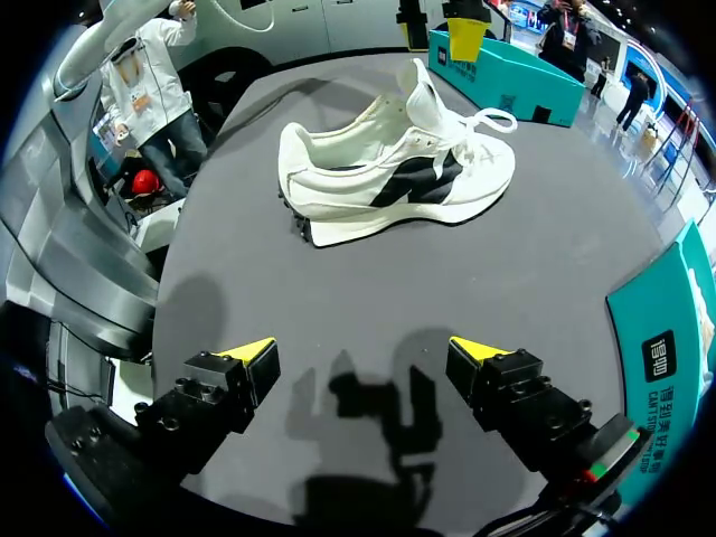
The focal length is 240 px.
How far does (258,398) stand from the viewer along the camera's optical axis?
3.16 inches

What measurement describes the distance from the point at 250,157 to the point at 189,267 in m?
0.231

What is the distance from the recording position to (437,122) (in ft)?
0.566

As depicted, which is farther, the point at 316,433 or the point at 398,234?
the point at 398,234

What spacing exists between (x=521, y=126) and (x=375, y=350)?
513mm

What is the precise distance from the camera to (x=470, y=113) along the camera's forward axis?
383 millimetres

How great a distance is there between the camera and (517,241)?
238 mm

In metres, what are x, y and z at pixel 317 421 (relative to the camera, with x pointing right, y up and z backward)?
(-0.039, -0.146, -0.175)

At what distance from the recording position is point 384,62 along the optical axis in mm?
608

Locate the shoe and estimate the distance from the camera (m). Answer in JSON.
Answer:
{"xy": [392, 178], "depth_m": 0.198}

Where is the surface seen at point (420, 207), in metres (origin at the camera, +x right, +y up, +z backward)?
(0.064, 0.055, -0.245)

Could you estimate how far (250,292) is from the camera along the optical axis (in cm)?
24.5

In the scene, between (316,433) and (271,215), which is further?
(271,215)

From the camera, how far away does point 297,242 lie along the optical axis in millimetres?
270

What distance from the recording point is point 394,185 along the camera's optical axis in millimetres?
204

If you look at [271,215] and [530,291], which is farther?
[271,215]

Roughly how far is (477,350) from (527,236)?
8.96 inches

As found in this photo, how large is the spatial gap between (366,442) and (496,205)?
0.304 m
